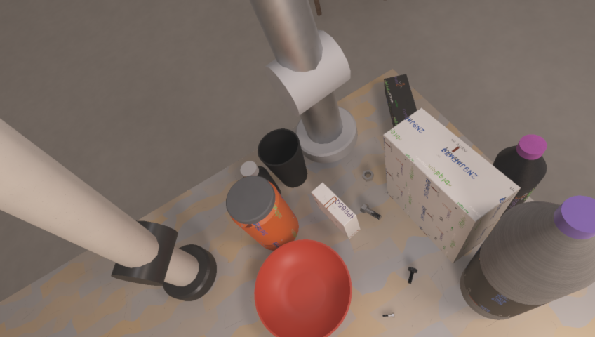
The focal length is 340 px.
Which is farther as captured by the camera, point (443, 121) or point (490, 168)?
point (443, 121)

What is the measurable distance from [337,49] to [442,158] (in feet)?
0.744

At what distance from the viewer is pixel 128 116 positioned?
2.019 meters

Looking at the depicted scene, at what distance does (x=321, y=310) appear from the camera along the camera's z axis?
564 millimetres

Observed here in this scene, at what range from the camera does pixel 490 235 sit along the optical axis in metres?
0.362

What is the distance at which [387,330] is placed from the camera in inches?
20.86

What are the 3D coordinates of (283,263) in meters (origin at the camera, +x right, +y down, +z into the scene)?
(-0.024, 0.168, 0.605)

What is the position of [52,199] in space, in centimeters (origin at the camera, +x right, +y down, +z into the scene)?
(-21.5, 2.7, 30.2)

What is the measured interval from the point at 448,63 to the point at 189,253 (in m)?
1.489

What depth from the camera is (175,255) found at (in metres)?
0.559

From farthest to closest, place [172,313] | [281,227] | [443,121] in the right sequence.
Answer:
1. [443,121]
2. [172,313]
3. [281,227]

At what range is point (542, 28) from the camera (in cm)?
158.0

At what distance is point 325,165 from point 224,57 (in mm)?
1585

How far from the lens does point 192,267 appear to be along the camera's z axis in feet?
1.976

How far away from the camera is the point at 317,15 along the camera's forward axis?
6.640 ft

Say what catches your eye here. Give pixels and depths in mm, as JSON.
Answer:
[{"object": "jar", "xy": [262, 212], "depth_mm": 510}, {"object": "bowl", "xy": [303, 290], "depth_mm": 587}, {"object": "box", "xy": [336, 210], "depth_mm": 568}, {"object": "bolt", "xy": [370, 211], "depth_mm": 615}]

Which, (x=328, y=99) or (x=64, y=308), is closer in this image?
(x=328, y=99)

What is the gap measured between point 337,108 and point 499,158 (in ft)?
0.904
